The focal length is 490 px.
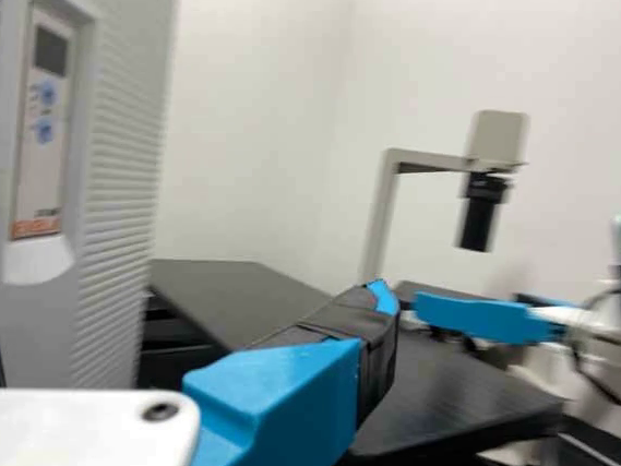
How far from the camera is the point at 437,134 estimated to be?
3.245 ft

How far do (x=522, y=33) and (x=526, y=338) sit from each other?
2.193 feet

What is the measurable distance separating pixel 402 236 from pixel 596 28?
1.629 feet

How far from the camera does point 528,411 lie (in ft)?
1.29

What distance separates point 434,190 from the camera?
38.97 inches

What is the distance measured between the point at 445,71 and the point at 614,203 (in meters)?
0.41

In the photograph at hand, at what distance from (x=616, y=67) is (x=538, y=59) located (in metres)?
0.13

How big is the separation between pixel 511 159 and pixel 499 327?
0.29m

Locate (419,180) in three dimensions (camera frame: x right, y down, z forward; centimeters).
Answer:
(22.6, -10.8, 101.8)

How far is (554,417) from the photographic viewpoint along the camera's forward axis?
1.374 ft

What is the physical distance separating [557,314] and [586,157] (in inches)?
19.48

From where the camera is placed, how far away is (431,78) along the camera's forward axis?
100.2cm

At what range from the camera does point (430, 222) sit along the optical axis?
0.99 m

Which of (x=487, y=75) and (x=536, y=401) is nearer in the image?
(x=536, y=401)

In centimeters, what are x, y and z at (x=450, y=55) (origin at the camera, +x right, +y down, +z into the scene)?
(27.4, -34.9, 96.9)

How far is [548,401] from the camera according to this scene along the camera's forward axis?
42.3cm

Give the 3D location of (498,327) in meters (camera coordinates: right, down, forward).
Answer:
(0.151, 0.076, 0.396)

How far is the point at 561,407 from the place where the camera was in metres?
0.42

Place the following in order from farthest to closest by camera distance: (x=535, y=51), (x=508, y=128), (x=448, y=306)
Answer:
(x=535, y=51), (x=508, y=128), (x=448, y=306)

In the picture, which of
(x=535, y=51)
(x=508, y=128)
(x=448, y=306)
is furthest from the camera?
(x=535, y=51)

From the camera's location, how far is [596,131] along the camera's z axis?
76.7cm

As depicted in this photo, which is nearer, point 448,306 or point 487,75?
point 448,306
